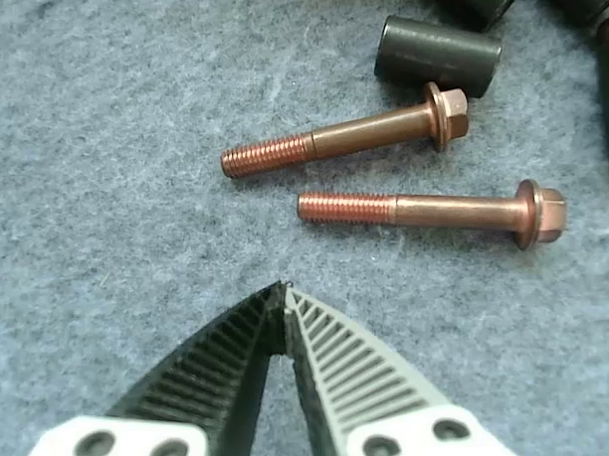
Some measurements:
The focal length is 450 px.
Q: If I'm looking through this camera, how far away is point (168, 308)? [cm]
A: 14.3 cm
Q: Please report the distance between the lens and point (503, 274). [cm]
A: 13.4 cm
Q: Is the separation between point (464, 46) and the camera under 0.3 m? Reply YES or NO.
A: YES
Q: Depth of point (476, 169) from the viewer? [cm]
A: 13.9 cm
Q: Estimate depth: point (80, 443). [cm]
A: 7.1 cm
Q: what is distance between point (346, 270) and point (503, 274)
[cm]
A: 4.6 cm
